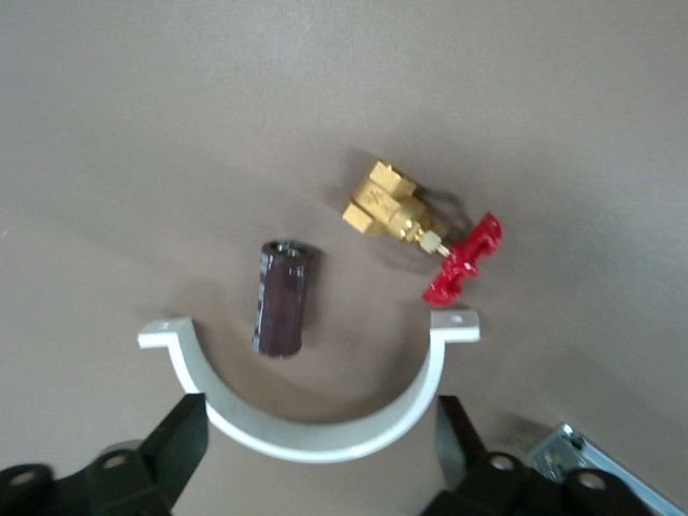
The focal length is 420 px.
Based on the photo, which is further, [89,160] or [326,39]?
[89,160]

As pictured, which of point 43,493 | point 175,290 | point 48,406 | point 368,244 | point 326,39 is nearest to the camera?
point 43,493

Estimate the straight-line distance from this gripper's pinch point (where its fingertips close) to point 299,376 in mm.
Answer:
108

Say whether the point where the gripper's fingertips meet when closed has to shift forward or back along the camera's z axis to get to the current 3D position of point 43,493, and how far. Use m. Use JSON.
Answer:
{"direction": "back", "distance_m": 0.067}

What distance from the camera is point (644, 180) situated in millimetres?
206

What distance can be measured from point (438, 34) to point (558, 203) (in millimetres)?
104

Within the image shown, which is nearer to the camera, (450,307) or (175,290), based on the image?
(450,307)

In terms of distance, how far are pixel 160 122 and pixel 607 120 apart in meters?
0.232

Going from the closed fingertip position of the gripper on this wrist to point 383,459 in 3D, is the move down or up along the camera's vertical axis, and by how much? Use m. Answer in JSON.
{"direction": "down", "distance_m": 0.071}

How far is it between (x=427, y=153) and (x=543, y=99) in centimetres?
6.0

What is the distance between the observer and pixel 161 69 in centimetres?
22.1

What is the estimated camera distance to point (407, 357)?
254 mm

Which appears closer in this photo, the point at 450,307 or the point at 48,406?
the point at 450,307

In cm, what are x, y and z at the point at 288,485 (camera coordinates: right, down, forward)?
(-4.2, 16.0, 29.8)

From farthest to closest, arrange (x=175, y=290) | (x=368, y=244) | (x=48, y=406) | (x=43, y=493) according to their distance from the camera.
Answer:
1. (x=48, y=406)
2. (x=175, y=290)
3. (x=368, y=244)
4. (x=43, y=493)

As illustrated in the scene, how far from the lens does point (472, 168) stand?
215 millimetres

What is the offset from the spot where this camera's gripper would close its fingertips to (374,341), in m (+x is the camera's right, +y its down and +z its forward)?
(0.027, -0.014, 0.089)

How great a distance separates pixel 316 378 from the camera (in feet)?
0.879

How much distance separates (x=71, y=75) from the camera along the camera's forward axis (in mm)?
229

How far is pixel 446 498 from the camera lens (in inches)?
3.39

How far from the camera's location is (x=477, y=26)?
7.69 inches

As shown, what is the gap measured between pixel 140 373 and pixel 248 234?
0.133 meters

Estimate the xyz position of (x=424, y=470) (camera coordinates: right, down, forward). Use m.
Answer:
(0.051, 0.139, 0.278)

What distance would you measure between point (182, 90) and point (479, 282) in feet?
0.636

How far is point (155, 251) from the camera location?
0.255 metres

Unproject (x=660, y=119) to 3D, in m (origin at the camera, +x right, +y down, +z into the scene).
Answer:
(0.149, -0.068, 0.197)

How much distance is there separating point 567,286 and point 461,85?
0.121 m
